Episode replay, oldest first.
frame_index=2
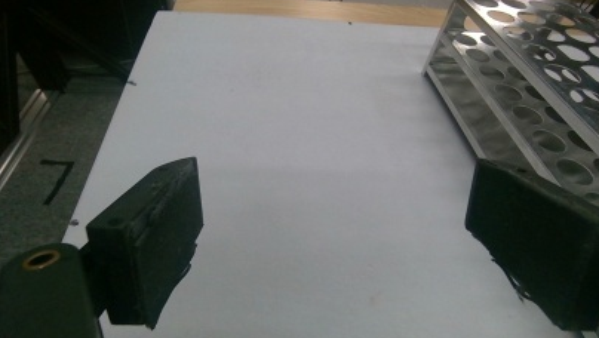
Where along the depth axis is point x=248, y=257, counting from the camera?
Roughly 168 mm.
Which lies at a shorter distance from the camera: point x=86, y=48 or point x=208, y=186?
Should be point x=208, y=186.
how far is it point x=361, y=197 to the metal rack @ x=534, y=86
It's about 115 mm.
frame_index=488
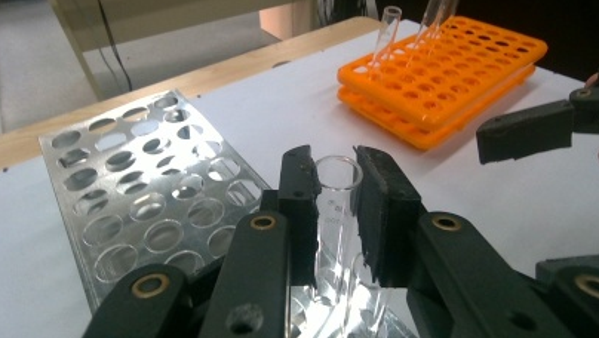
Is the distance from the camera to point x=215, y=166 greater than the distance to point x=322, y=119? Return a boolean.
False
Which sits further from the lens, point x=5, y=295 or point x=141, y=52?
I think point x=141, y=52.
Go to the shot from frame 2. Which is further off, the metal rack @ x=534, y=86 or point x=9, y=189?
Point x=9, y=189 is farther.
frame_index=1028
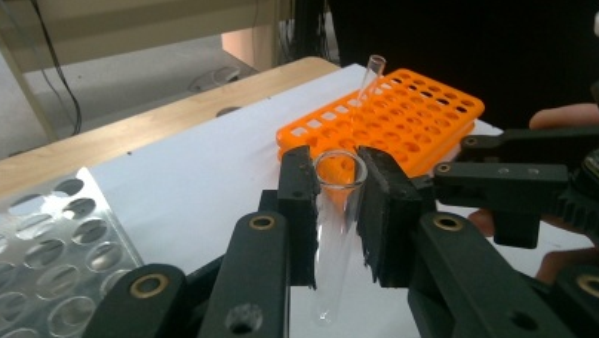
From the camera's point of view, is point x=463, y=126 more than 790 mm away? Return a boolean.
False
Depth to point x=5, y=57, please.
1132 mm.
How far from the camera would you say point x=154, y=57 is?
Approximately 2174 mm.
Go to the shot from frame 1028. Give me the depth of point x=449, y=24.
Looks like 1002 mm.
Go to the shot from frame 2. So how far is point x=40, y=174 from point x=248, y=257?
About 1120 mm apart.
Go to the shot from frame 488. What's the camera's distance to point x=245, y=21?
Around 2442 mm.
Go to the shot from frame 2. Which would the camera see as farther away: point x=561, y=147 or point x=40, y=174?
I think point x=40, y=174.
